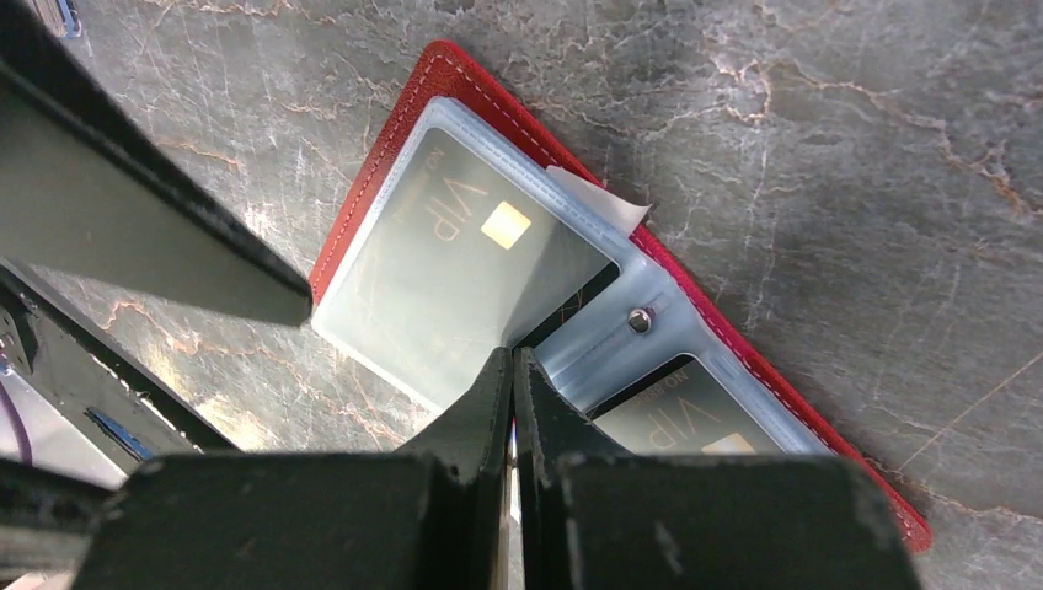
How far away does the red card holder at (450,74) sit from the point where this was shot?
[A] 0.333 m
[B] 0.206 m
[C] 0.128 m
[C]
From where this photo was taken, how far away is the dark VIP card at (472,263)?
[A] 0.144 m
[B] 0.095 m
[A]
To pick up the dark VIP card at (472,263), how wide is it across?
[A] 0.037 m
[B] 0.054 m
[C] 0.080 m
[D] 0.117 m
[B]
